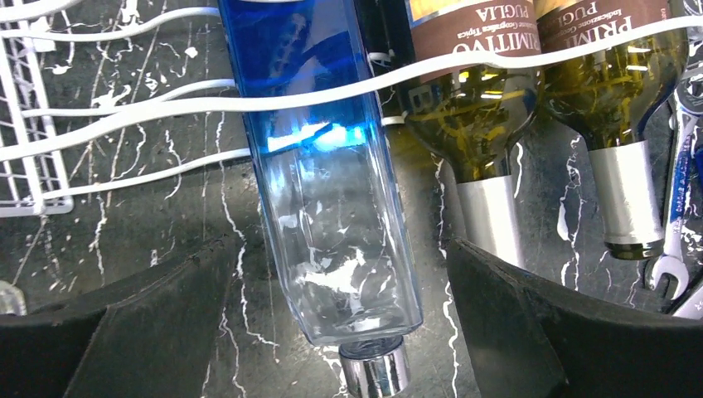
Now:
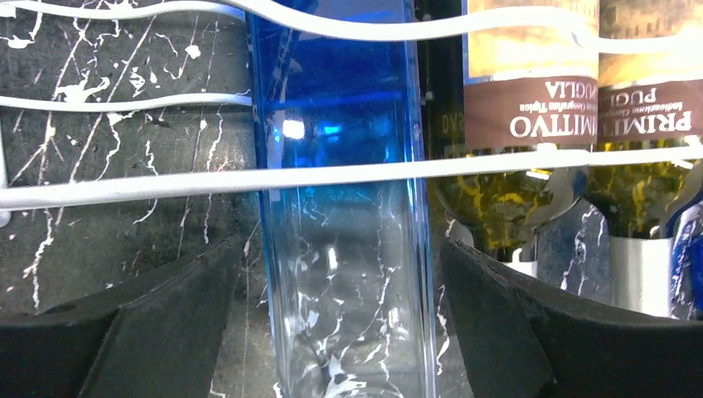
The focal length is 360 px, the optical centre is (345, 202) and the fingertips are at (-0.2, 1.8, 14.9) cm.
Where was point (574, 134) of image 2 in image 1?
[510, 50]
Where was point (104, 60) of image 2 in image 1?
[124, 72]
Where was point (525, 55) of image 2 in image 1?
out of view
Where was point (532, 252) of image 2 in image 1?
[503, 164]
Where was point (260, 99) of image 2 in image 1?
[240, 76]
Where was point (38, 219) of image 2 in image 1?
[93, 204]
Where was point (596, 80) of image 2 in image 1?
[529, 1]
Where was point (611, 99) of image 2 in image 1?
[559, 21]
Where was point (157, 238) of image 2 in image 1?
[185, 208]
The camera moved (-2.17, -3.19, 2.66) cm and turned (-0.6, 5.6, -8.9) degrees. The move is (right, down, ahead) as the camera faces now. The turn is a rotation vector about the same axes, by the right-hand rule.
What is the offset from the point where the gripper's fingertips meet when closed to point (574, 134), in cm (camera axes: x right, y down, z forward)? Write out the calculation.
Same point in image 1: (510, 50)
Lens distortion: small
Without the rotation = (510, 50) rotated by (0.6, -5.6, 8.9) degrees = (490, 76)
Disparity in x = 490 − 574 = -84 px
Pixels from centre = 490 − 345 = 145 px
Depth = (focal length × move right − pixels from centre × move ahead) ÷ disparity = (360 × (-2.17) − 145 × 2.66) ÷ (-84) = (-781.2 − 385.7) ÷ (-84) = -1166.9 ÷ (-84) = 13.9 cm
Right of the camera ≈ 9.0 cm
Down from the camera ≈ -2.7 cm
From the fingertips = (right, down, depth) − fingertips = (9.0, -2.7, 13.9) − (-0.2, 1.8, 14.9) = (9.2, -4.5, -1.0) cm
Between the fingers? no
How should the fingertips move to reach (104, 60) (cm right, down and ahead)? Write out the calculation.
Same point in image 1: (124, 72)
Lens distortion: small
Without the rotation = (124, 72) rotated by (0.6, -5.6, 8.9) degrees = (97, 21)
Disparity in y = 21 − 60 = -39 px
Pixels from centre = 21 − 202 = -181 px
Depth = (focal length × move down − pixels from centre × move ahead) ÷ disparity = (360 × (-3.19) − (-181) × 2.66) ÷ (-39) = (-1148.4 − (-481.46)) ÷ (-39) = -666.94 ÷ (-39) = 17.1 cm
Right of the camera ≈ -11.6 cm
Down from the camera ≈ -6.9 cm
From the fingertips = (right, down, depth) − fingertips = (-11.6, -6.9, 17.1) − (-0.2, 1.8, 14.9) = (-11.4, -8.7, 2.2) cm
Between the fingers? no
